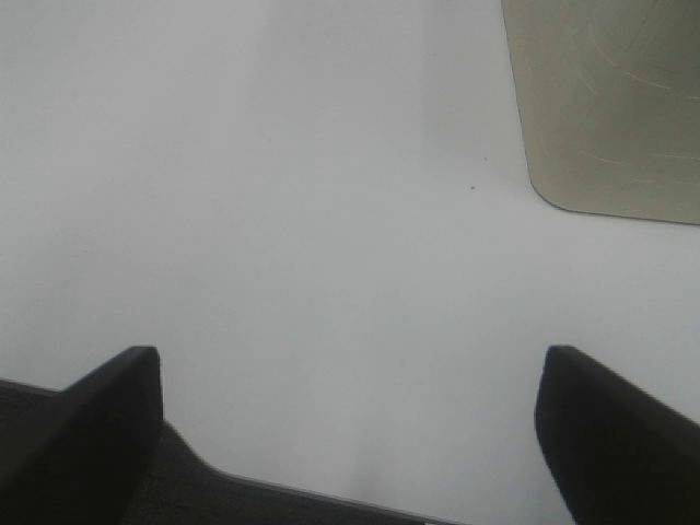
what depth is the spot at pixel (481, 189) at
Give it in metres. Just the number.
0.432

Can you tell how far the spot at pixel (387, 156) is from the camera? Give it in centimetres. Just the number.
44.4

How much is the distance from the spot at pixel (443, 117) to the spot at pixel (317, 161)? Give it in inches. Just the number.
4.8

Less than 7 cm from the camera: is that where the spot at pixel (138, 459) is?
Nope

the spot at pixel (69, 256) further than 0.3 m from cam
Yep

